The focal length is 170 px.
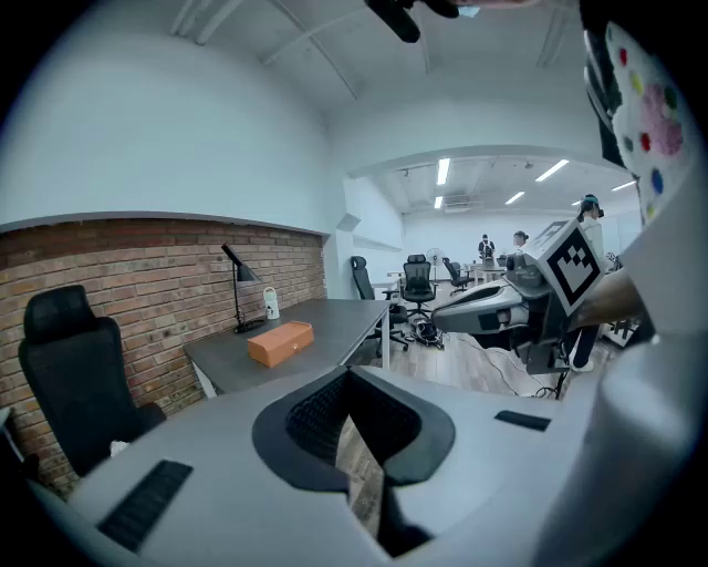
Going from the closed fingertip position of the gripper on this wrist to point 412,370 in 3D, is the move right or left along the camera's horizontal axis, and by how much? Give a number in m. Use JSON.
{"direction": "right", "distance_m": 0.603}

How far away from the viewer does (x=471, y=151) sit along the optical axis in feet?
3.975

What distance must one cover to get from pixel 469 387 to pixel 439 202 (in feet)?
17.821

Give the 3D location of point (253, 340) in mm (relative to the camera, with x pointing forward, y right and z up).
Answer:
(582, -388, -227)

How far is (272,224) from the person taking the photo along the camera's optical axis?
1.140 meters

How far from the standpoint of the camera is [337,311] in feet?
3.855

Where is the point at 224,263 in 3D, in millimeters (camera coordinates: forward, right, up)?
(908, -820, 129)

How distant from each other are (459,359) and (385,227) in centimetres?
344.8

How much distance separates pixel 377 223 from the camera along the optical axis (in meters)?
3.556

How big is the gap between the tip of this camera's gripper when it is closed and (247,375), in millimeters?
580

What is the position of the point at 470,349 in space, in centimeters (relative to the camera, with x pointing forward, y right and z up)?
(167.4, 142.4, -79.8)

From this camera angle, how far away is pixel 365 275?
7.203ft

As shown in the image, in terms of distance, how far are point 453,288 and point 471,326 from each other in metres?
5.422

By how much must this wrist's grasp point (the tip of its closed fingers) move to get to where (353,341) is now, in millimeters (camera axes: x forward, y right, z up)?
(600, -2, -206)

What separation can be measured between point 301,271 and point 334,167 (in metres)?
1.295

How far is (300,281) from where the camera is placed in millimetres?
1565

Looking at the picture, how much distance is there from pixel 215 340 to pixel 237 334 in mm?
128

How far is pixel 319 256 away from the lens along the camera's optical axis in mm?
1854

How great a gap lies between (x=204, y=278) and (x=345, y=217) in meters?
1.440

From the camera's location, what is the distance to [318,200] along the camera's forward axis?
161.7cm

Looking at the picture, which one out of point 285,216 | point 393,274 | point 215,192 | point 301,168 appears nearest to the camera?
point 215,192

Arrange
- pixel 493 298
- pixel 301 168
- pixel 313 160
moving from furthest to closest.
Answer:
pixel 313 160
pixel 301 168
pixel 493 298

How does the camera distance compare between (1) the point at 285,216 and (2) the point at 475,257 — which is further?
(2) the point at 475,257

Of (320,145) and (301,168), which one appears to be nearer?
(301,168)

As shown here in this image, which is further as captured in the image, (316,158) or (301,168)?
(316,158)

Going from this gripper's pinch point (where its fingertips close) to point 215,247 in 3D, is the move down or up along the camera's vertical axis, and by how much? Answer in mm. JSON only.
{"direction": "up", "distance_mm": 275}

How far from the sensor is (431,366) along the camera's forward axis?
1547mm
